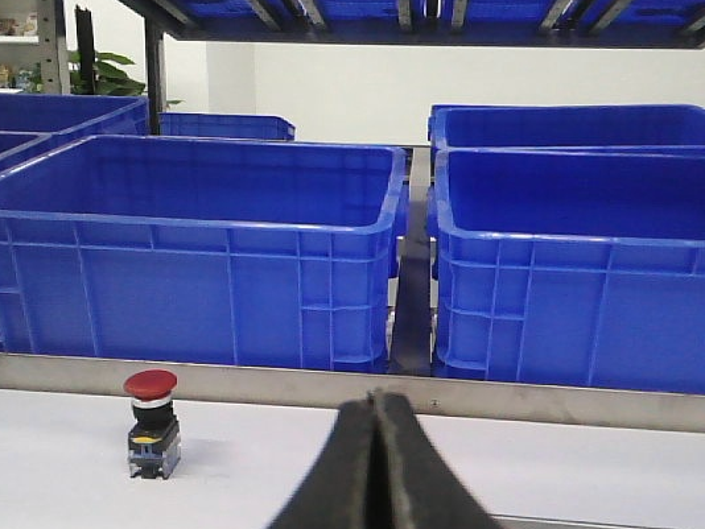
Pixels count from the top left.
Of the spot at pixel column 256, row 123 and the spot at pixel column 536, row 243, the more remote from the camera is the spot at pixel column 256, row 123.
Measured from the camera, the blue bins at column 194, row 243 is 58.2 cm away.
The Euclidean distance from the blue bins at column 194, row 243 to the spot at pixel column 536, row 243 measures 29.7 cm.
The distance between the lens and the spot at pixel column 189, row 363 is 62.9 cm.
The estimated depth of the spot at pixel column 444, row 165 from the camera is 75.9 cm.
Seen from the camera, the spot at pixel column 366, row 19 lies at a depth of 230.2 cm.
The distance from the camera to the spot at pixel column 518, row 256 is 54.9 cm.
